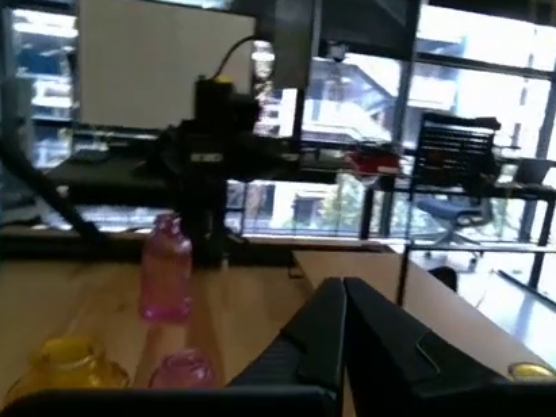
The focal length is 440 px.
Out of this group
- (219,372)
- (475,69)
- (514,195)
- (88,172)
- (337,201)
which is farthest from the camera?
(475,69)

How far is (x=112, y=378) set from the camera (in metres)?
0.303

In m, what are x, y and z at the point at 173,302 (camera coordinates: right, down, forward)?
(-0.127, 0.116, 0.545)

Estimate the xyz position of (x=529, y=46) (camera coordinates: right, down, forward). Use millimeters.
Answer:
(2306, -1482, 3900)

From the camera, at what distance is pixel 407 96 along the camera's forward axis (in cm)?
386.8

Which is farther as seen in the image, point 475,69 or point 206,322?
point 475,69

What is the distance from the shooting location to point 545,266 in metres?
3.611

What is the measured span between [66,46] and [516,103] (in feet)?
12.302

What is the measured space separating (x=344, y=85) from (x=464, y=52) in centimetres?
119.3

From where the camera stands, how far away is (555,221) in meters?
3.145

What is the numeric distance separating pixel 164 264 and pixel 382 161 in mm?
2436

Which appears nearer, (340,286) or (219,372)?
(340,286)

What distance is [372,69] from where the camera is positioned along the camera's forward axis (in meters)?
3.701

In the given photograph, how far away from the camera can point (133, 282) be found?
25.92 inches

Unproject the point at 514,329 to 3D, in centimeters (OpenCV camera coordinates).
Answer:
(141.2, 72.2, 250.9)

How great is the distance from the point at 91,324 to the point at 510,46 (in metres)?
4.402

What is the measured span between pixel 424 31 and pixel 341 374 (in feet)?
14.001

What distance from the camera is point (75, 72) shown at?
111.43 inches

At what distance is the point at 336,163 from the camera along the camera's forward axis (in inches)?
48.57

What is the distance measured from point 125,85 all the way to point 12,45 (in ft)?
3.078

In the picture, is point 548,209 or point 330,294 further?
point 548,209

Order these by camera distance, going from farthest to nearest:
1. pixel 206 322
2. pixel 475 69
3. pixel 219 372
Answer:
1. pixel 475 69
2. pixel 206 322
3. pixel 219 372

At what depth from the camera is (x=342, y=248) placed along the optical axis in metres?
0.853
